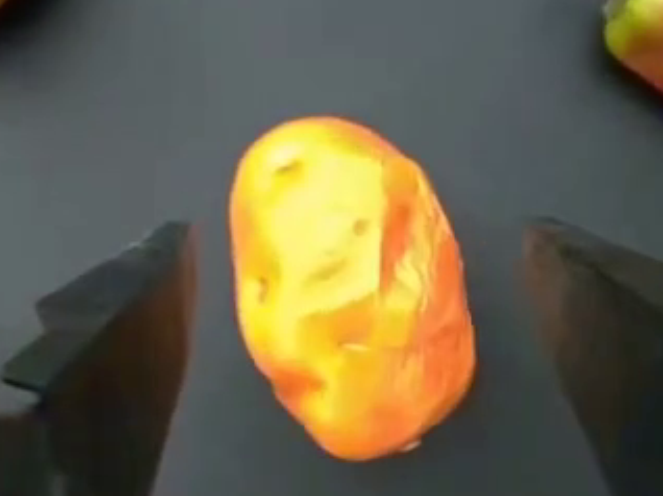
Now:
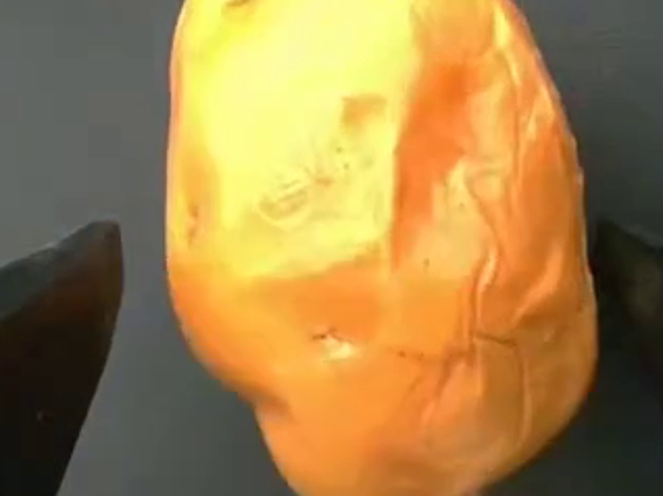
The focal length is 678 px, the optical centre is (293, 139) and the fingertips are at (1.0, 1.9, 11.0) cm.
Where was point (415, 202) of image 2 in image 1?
[388, 272]
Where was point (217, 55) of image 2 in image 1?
[276, 197]
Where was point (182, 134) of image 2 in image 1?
[251, 241]
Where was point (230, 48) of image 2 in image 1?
[284, 194]
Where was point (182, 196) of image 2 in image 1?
[250, 277]
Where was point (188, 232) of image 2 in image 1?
[258, 295]
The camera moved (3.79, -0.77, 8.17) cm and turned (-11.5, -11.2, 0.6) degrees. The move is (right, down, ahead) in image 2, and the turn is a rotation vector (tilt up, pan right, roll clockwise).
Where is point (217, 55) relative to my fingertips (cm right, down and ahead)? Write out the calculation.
Match in image 1: (276, 197)
Lens distortion: small
Corrected for the turn = (276, 197) rotated by (11.5, 11.2, -0.6) degrees = (410, 59)
Parallax in x = 410 - 217 = 193 px
Pixels from centre = 410 - 293 = 117 px
Depth = (focal length * move right - pixels from centre * move ahead) / parallax = (678 * 3.79 - 117 * 8.17) / 193 = (2569.62 - 955.89) / 193 = 1613.73 / 193 = 8.4 cm
Right of the camera = (x - centre x) * depth / focal length = (217 - 293) * 8.4 / 678 = -0.9 cm
Down from the camera = (y - centre y) * depth / focal length = (55 - 139) * 8.4 / 678 = -1.0 cm
From the fingertips = (right, down, depth) - fingertips = (-0.9, -1.0, 8.4) - (1.0, 1.9, 11.0) = (-1.9, -2.9, -2.6) cm
Would closing now pinch that exact spot? no
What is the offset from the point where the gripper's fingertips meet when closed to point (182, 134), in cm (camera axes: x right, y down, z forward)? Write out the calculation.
Match in image 1: (251, 241)
Lens distortion: small
Corrected for the turn = (251, 241) rotated by (11.5, 11.2, -0.6) degrees = (385, 104)
Parallax in x = 385 - 182 = 203 px
Pixels from centre = 385 - 293 = 92 px
Depth = (focal length * move right - pixels from centre * move ahead) / parallax = (678 * 3.79 - 92 * 8.17) / 203 = (2569.62 - 751.64) / 203 = 1817.98 / 203 = 9.0 cm
Right of the camera = (x - centre x) * depth / focal length = (182 - 293) * 9.0 / 678 = -1.5 cm
Down from the camera = (y - centre y) * depth / focal length = (134 - 139) * 9.0 / 678 = -0.1 cm
From the fingertips = (right, down, depth) - fingertips = (-1.5, -0.1, 9.0) - (1.0, 1.9, 11.0) = (-2.5, -2.0, -2.0) cm
Would closing now pinch that exact spot? no
